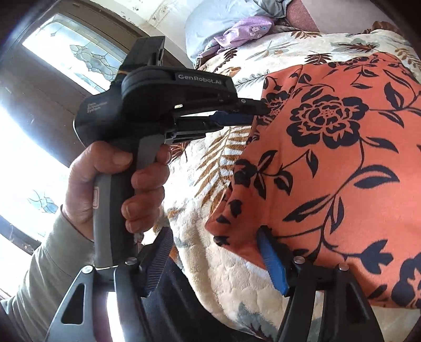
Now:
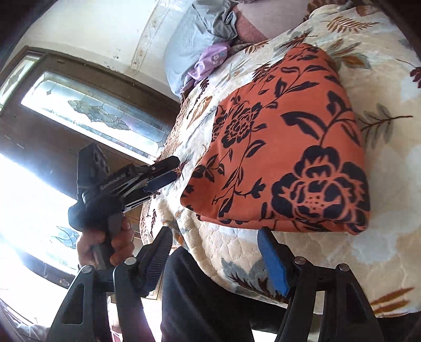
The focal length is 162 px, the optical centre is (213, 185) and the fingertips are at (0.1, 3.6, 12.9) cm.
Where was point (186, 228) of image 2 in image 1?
[186, 242]
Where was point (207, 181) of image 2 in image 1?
[255, 195]
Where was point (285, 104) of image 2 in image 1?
[417, 130]
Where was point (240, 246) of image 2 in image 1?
[281, 301]
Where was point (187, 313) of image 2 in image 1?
out of view
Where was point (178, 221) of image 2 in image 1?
[172, 225]
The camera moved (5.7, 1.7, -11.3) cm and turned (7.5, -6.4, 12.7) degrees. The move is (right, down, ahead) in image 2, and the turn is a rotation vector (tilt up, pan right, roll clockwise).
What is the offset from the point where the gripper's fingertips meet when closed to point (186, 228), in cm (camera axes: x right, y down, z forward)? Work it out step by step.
In image 1: (186, 242)
Lens distortion: small
With the camera's turn undone = (186, 242) rotated by (-7.5, 6.4, -12.7) degrees = (219, 269)
Disparity in y = 269 - 228 = 41 px
Pixels from centre = 269 - 185 = 84 px
Depth = (focal length · move down - pixels from centre · move ahead) / disparity = (162 · 1.7 - 84 · (-11.3)) / 41 = (275.4 - (-949.2)) / 41 = 1224.6 / 41 = 29.9 cm
Right of the camera ≈ -5.1 cm
Down from the camera ≈ 8.3 cm
From the fingertips = (right, down, depth) - fingertips = (-5.1, 8.3, 29.9) - (0.1, 3.6, 12.9) = (-5.2, 4.7, 17.0) cm
Would closing now pinch that exact spot? no
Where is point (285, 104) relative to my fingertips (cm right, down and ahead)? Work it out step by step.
In image 1: (417, 130)
Lens distortion: too large to triangulate
Depth by eye ≈ 15.1 cm
Right of the camera ≈ 8.0 cm
Down from the camera ≈ -9.0 cm
From the fingertips = (right, down, depth) - fingertips = (8.0, -9.0, 15.1) - (0.1, 3.6, 12.9) = (7.9, -12.6, 2.2) cm
Would closing now pinch that exact spot? no
